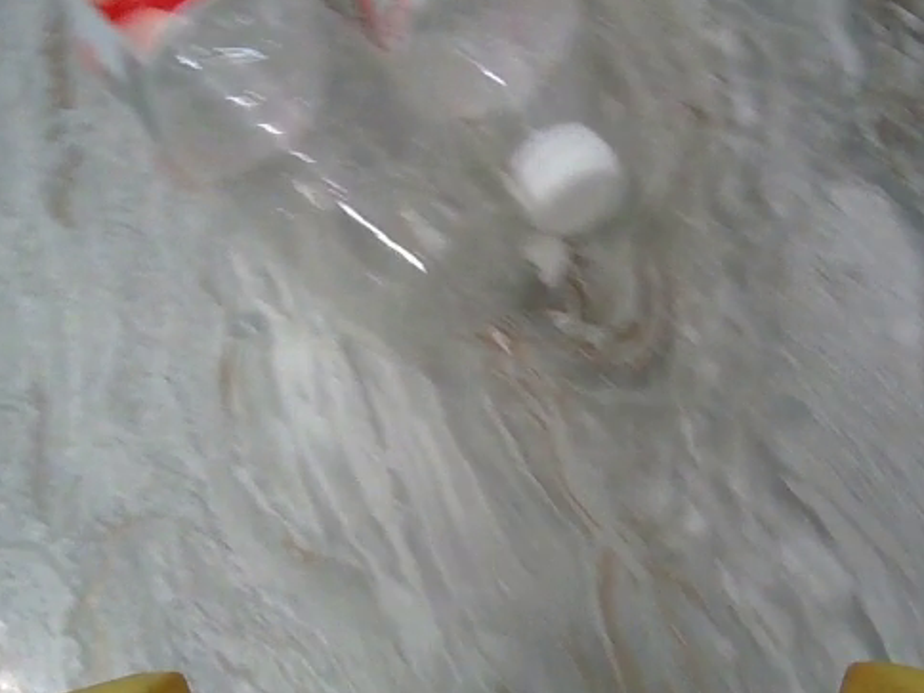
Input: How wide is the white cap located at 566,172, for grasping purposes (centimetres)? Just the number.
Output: 3.1
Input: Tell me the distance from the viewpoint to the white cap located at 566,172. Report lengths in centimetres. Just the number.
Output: 21.5
